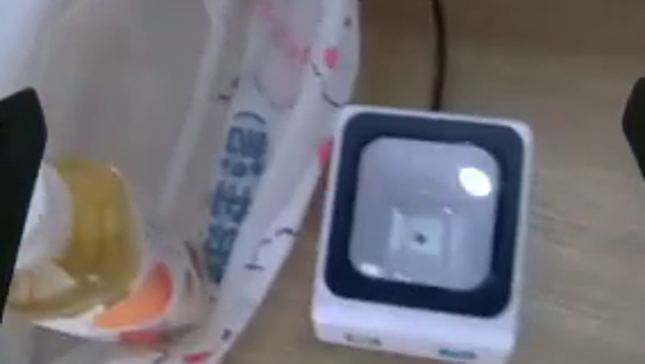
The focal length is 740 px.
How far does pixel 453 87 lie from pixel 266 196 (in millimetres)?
133

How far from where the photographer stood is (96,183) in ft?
0.943

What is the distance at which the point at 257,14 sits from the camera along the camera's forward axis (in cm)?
45.4

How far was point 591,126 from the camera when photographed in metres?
0.419

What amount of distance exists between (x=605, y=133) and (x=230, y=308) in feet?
0.738

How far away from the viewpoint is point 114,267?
28.1 centimetres

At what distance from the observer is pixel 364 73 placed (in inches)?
17.27

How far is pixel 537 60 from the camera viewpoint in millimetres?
434

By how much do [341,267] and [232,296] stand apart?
0.054 metres

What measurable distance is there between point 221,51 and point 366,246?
0.564ft

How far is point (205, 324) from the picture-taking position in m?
0.359

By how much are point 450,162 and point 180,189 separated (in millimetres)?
161

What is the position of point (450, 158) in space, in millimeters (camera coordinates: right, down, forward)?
(60, -12, 354)

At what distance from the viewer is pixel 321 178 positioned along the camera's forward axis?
38.6 centimetres

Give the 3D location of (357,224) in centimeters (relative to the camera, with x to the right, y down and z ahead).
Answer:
(1.6, 1.9, 35.3)

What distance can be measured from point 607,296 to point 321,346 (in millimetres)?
148

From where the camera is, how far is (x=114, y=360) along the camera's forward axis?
33.9cm

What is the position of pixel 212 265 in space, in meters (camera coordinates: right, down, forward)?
(-0.060, 0.044, 0.401)
